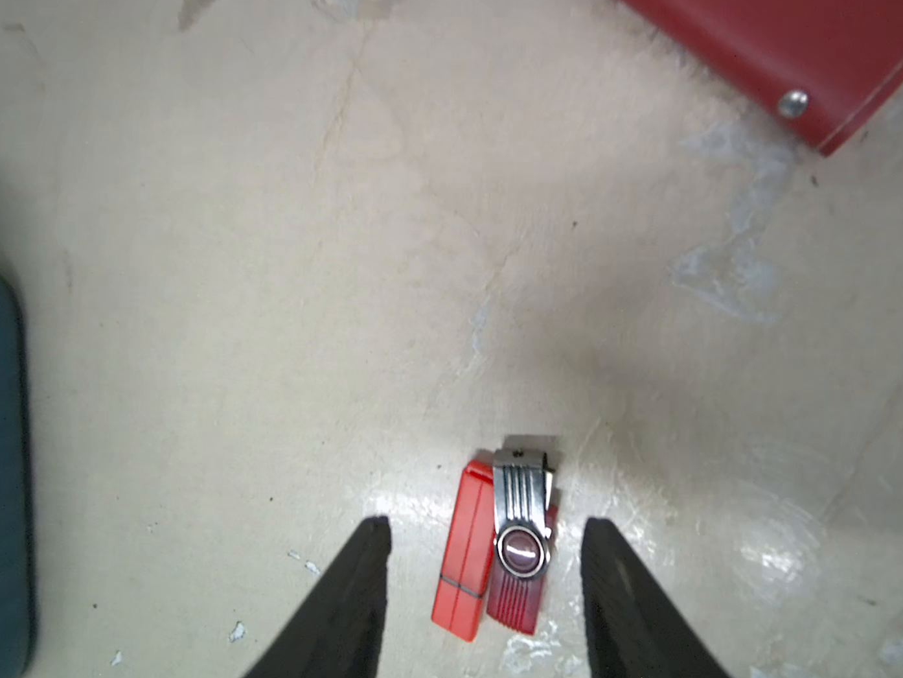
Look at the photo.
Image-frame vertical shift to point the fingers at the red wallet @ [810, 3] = up
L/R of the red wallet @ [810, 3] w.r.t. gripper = right
